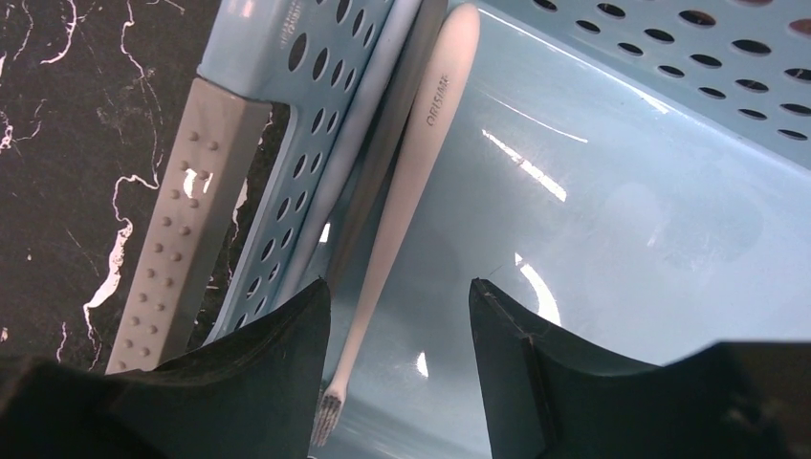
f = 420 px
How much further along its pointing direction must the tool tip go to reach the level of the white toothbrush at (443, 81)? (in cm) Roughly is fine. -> 5 cm
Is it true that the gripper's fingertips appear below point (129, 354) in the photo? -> No
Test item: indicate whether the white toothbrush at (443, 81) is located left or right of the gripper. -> Right
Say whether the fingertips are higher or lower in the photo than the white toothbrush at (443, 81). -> Lower
